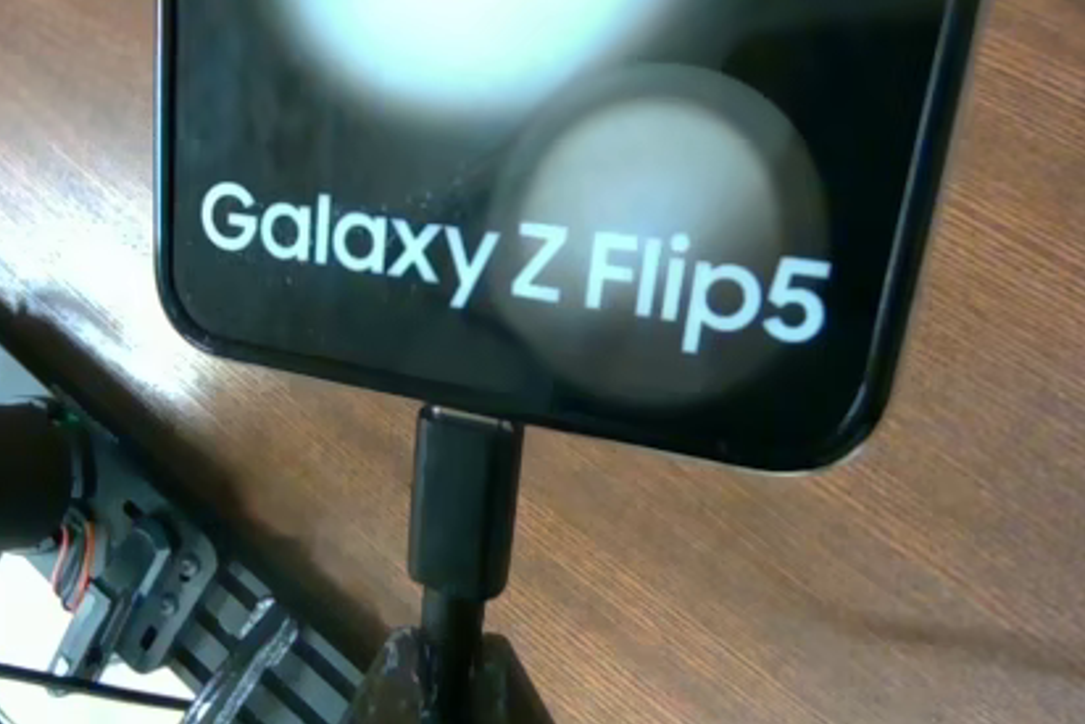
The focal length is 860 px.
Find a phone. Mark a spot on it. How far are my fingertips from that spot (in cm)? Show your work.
Where the fingertips would meet: at (459, 672), depth: about 9.5 cm
Phone: at (559, 109), depth: about 6.9 cm
Forward = object depth - fingertip depth = 6.9 - 9.5 = -2.6 cm
Right of the fingertips: about 0.8 cm
Down from the fingertips: about -5.5 cm
Distance = sqrt(forward^2 + right^2 + down^2) = sqrt((-2.6)^2 + 0.8^2 + (-5.5)^2) = 6.1 cm
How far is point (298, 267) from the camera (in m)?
0.08
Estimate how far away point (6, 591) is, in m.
0.40
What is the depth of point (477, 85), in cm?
7.1
